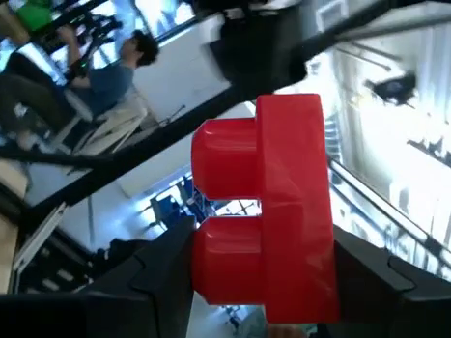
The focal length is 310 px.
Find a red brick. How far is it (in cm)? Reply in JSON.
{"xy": [266, 209], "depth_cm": 8.3}
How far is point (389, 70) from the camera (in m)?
2.706
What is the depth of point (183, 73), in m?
4.678
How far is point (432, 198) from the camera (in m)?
2.583
